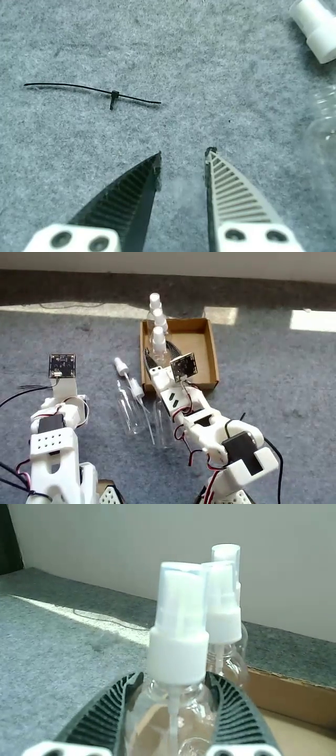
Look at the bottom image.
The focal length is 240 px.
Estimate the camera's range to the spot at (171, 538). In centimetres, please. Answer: 38.4 centimetres.
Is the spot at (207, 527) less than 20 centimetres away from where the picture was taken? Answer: No.
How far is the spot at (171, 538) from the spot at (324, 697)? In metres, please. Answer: 0.306 metres.
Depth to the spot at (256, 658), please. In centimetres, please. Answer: 29.4 centimetres.
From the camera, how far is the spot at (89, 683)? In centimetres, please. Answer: 25.0 centimetres.
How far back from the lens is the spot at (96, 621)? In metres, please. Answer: 0.371 metres.
